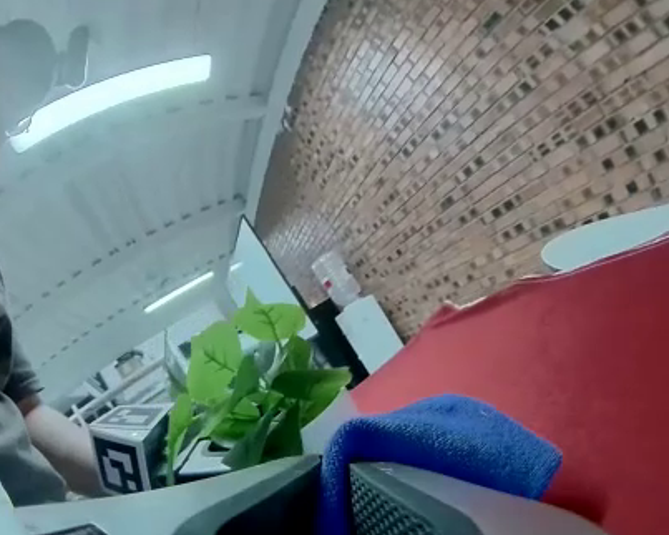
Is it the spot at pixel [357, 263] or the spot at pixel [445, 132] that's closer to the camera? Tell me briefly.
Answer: I'd say the spot at pixel [445, 132].
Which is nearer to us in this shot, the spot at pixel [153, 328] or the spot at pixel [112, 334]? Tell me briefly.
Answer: the spot at pixel [112, 334]
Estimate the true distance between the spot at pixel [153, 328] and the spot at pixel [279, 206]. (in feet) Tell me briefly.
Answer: Close to 14 feet.
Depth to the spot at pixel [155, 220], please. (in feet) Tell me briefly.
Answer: Roughly 11 feet.
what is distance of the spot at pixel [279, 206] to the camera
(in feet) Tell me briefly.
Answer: The depth is 11 feet.
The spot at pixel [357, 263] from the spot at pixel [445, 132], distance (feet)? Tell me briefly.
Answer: Best guess: 5 feet.
